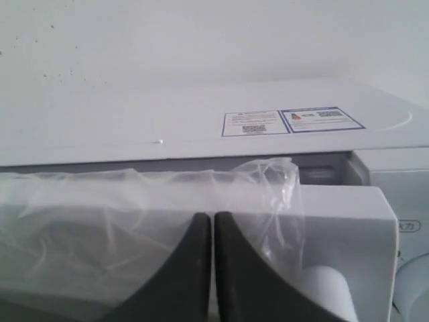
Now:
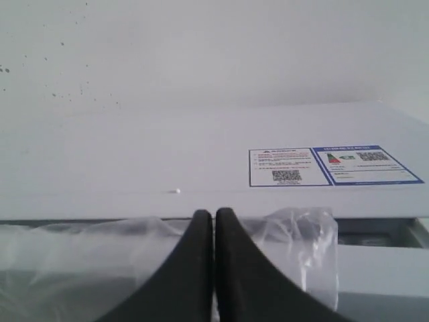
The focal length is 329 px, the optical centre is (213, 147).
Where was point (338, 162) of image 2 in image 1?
[300, 118]
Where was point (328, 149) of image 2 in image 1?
[293, 110]
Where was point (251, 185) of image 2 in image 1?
[223, 135]
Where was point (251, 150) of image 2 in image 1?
[226, 113]
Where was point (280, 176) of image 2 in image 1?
[249, 129]
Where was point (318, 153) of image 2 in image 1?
[284, 113]
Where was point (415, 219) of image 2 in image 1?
[351, 151]
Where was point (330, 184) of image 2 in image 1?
[288, 132]
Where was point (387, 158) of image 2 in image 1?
[341, 114]
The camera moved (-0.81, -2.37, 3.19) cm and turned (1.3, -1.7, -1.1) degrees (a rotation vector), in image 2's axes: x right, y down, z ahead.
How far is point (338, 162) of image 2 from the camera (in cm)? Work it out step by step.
Match in image 1: (300, 118)
Lens distortion: small
With the camera's turn undone = (300, 118) rotated by (-1.3, 1.7, 1.1) degrees = (311, 127)
Parallax in y = 127 - 162 = -35 px
Pixels from centre = 127 - 147 = -20 px
Depth = (focal length * move down - pixels from centre * move ahead) / parallax = (329 * (-2.37) - (-20) * 3.19) / (-35) = (-779.73 - (-63.8)) / (-35) = -715.93 / (-35) = 20.5 cm
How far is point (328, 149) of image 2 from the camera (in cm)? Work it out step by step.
Match in image 1: (293, 110)
Lens distortion: small
With the camera's turn undone = (293, 110) rotated by (-1.3, 1.7, 1.1) degrees = (304, 119)
Parallax in y = 119 - 149 = -30 px
Pixels from centre = 119 - 147 = -28 px
Depth = (focal length * move down - pixels from centre * move ahead) / parallax = (329 * (-2.37) - (-28) * 3.19) / (-30) = (-779.73 - (-89.32)) / (-30) = -690.41 / (-30) = 23.0 cm
